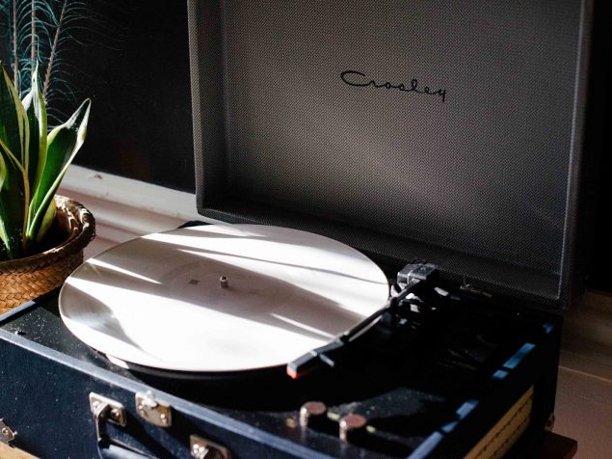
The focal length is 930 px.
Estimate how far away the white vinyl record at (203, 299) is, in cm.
86.1
